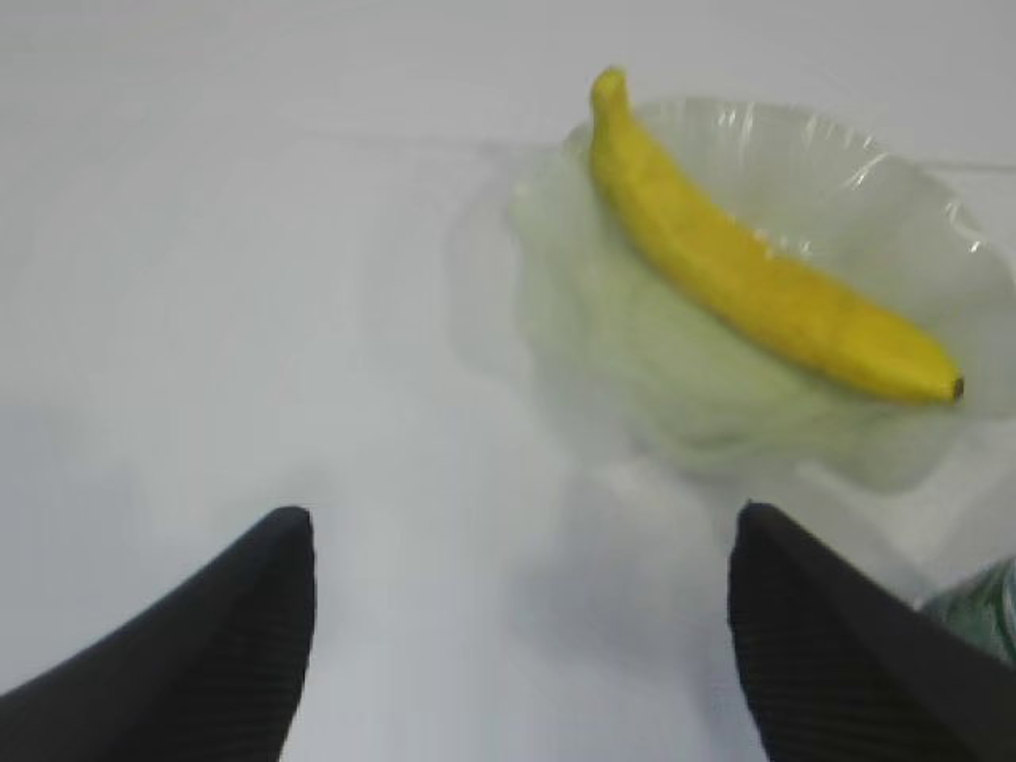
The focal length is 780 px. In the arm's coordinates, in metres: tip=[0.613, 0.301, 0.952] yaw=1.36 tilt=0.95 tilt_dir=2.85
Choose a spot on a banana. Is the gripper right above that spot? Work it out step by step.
Banana: pixel (778, 300)
Going straight down, the gripper lands at: (458, 733)
Offset right in the image ≈ 0.134 m
Offset up in the image ≈ 0.174 m
Image right, in the arm's axes = (cos(yaw), sin(yaw)) = (cos(1.36), sin(1.36)) = (0.209, 0.978)
Image up, in the arm's axes = (-sin(yaw), cos(yaw)) = (-0.978, 0.209)
Move = offset right × image right + offset up × image up = 0.134 × (0.209, 0.978) + 0.174 × (-0.978, 0.209) = (-0.142, 0.167) m
Target = tip + move = (0.613, 0.301) + (-0.142, 0.167) = (0.471, 0.468) m
Length of the move = √((-0.142)² + 0.167²) = 0.219 m
Lined up (within 0.02 m)? 0.219 ≥ 0.02, so no
